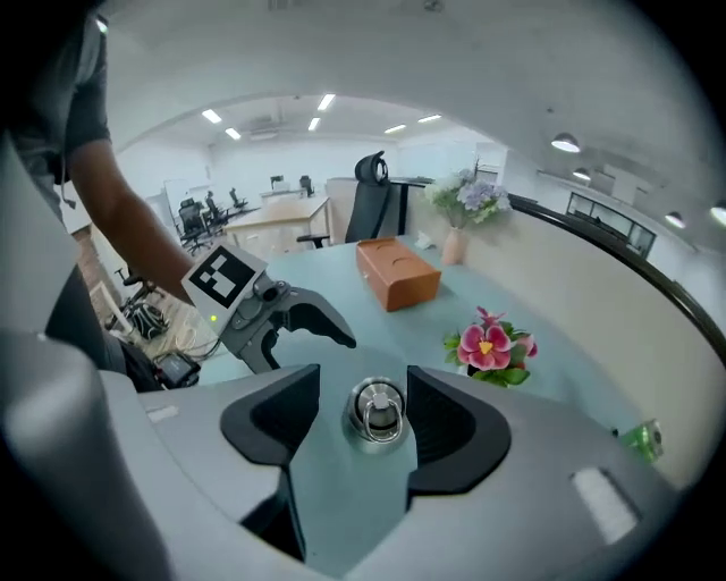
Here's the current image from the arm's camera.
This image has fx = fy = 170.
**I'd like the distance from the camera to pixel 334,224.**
209 cm.

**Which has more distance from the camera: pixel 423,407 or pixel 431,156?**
That would be pixel 431,156.

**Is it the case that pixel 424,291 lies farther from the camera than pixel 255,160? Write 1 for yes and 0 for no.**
0

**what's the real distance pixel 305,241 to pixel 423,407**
I get 126 cm.

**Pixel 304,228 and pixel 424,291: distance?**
It comes to 116 cm.

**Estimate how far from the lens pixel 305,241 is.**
Its depth is about 118 cm.

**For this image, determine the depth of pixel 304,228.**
127 cm.

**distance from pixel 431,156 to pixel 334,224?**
roughly 448 cm

